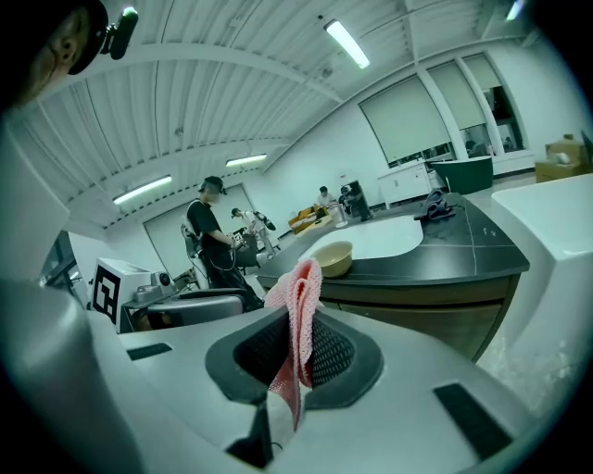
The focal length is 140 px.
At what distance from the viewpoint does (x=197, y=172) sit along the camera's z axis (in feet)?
10.061

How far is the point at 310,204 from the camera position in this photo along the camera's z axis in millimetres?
4660

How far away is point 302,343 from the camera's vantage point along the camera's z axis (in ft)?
0.280

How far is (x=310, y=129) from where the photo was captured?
11.194 feet

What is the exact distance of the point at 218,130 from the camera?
2032 millimetres

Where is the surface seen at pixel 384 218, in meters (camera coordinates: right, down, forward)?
(0.345, -0.069, 0.506)

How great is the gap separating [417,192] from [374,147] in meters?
1.456

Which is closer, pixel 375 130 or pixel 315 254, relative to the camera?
pixel 315 254

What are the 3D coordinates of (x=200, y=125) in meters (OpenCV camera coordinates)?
(-1.598, -1.831, 1.668)

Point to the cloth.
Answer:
(298, 319)

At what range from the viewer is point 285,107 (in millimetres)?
2291

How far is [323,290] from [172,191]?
4.682m

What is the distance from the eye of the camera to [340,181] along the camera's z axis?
11.106 ft

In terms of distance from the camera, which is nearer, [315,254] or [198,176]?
[315,254]

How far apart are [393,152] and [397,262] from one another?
364.8 cm

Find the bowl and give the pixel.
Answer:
[333, 258]

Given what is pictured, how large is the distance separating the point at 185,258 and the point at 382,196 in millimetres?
5685

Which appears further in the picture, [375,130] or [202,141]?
[375,130]

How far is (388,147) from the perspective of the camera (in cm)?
258.4
